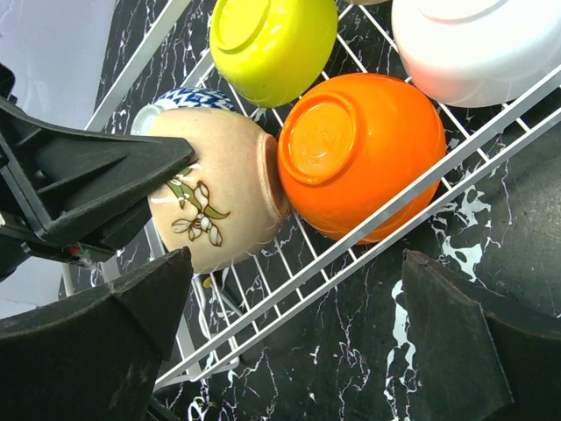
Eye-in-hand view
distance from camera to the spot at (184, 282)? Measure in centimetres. 14.5
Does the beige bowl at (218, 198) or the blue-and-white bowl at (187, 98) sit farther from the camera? blue-and-white bowl
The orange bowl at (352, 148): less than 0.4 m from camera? yes
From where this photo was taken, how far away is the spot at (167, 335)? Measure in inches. 5.0
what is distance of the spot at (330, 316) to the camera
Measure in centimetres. 31.6
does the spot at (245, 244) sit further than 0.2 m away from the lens yes
